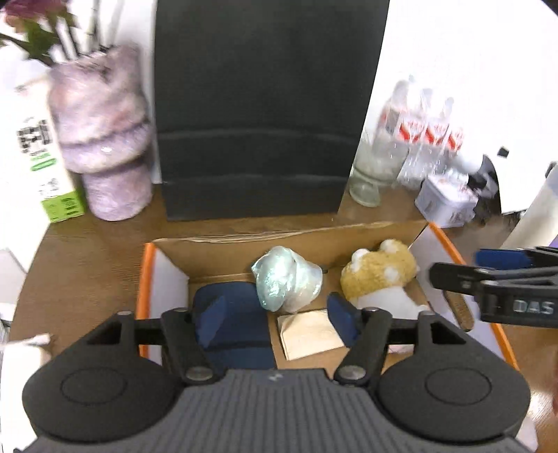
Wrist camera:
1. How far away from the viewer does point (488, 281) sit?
Maybe 10.7 cm.
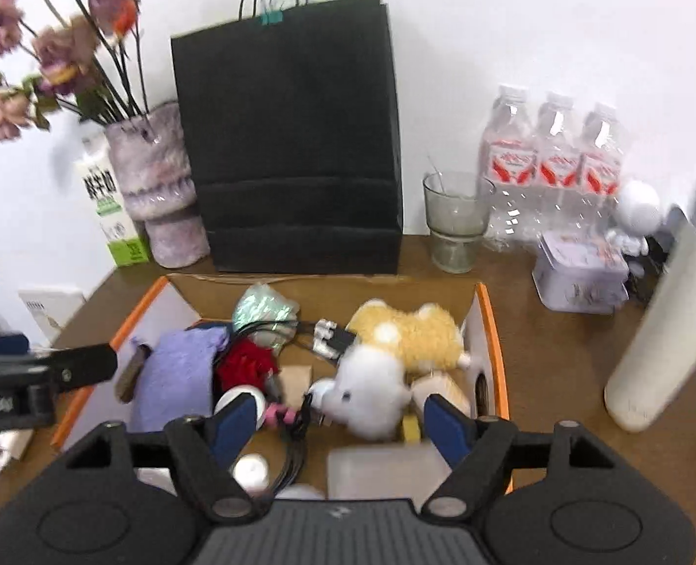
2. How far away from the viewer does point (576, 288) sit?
Maybe 34.6 cm.
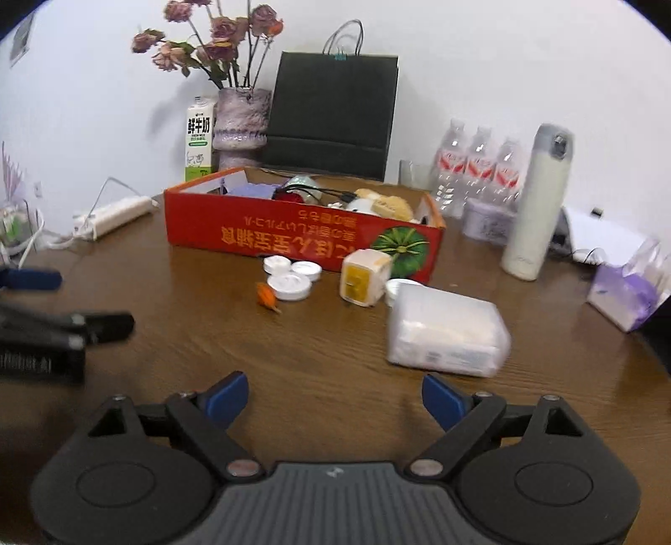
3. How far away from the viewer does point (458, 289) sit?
Maybe 33.5 cm.
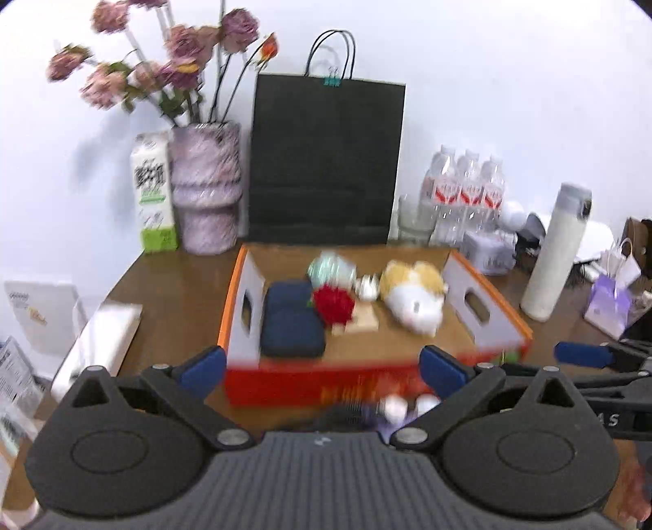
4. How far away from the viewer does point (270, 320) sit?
Maybe 34.8 cm.
